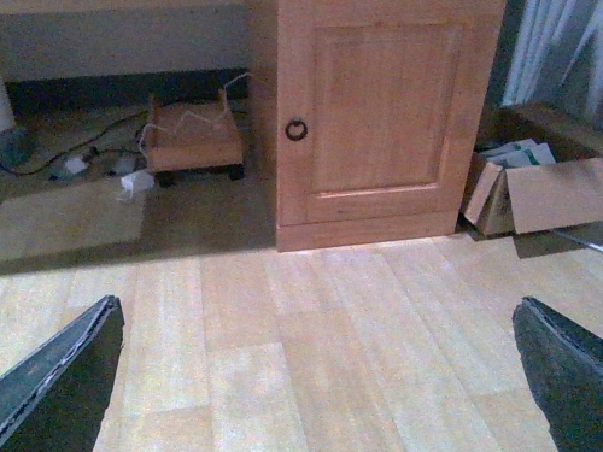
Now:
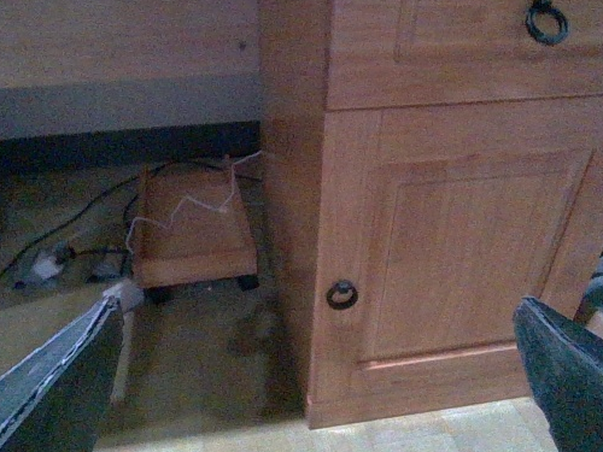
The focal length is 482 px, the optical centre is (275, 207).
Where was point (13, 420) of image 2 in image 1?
on the gripper
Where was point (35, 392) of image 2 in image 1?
on the gripper
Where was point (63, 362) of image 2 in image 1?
on the gripper
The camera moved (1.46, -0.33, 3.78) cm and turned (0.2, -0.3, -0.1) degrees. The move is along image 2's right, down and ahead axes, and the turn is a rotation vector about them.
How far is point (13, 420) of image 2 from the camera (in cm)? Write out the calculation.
In image 1: it moves with the camera, so can't triangulate
Depth ≈ 6.6 cm
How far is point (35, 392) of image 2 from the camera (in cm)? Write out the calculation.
In image 1: it moves with the camera, so can't triangulate
Depth ≈ 7.1 cm
